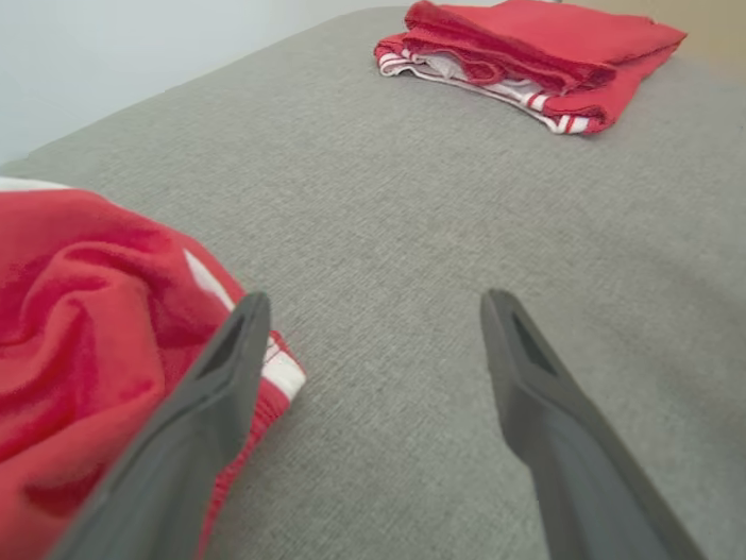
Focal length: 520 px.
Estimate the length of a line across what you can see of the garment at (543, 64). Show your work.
Actual size ≈ 18.2 cm
Edge pixels: (386, 38), (641, 81)
Size in the image = √((641 − 386)² + (81 − 38)²) = 259 px
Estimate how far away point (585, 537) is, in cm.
6.4
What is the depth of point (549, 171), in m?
0.29
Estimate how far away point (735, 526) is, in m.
0.16
